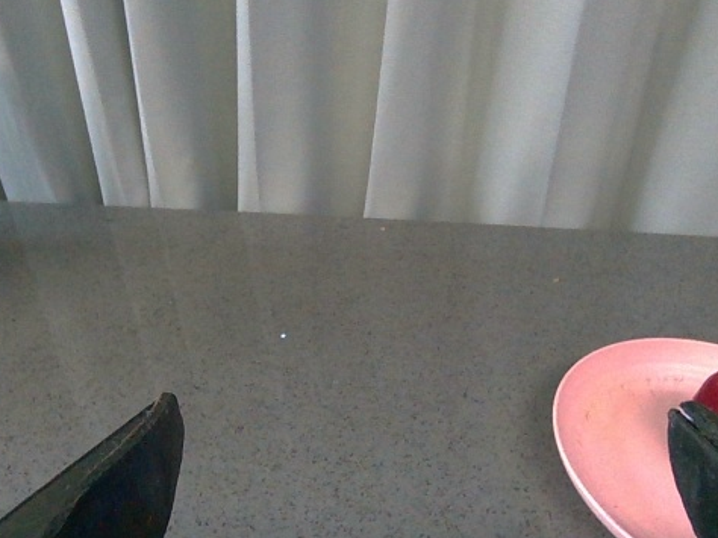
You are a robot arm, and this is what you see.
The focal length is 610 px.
- point-to-point distance the surface at column 109, row 331–the surface at column 580, row 469 (cm): 40.7
- point-to-point distance the surface at column 261, row 512–the surface at column 317, row 441 (cm): 6.7
- point-to-point distance the surface at column 596, row 182–the surface at column 479, row 250 (cm): 15.4
- estimated depth of the surface at column 317, row 441 (cm): 42.0
- distance from camera to the surface at column 479, row 250 (cm): 67.0
- range offset the surface at column 514, row 125 behind the surface at column 109, row 331 (cm): 11.2
